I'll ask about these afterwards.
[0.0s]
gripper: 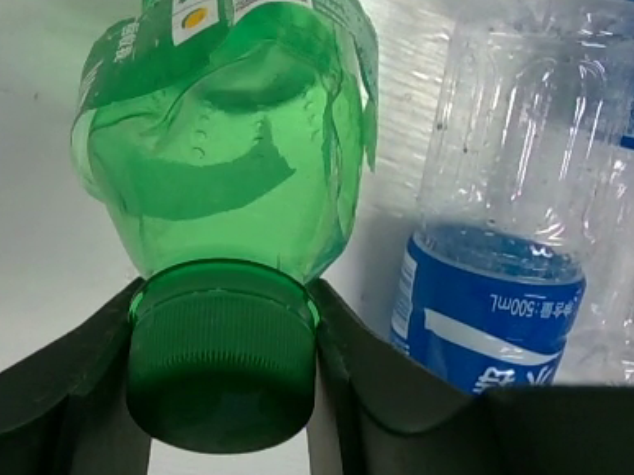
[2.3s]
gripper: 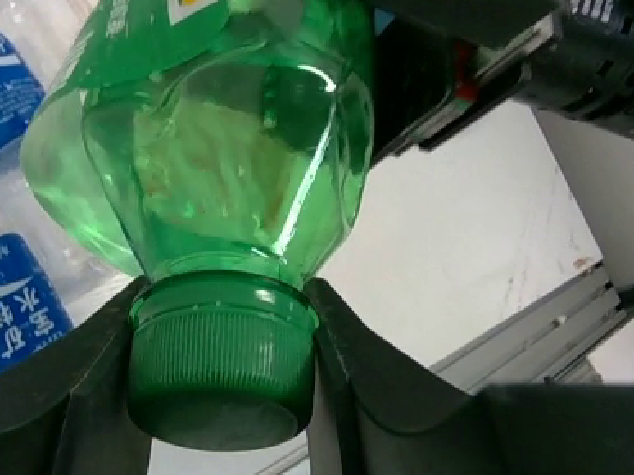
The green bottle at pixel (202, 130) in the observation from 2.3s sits 13.2 centimeters from the camera.
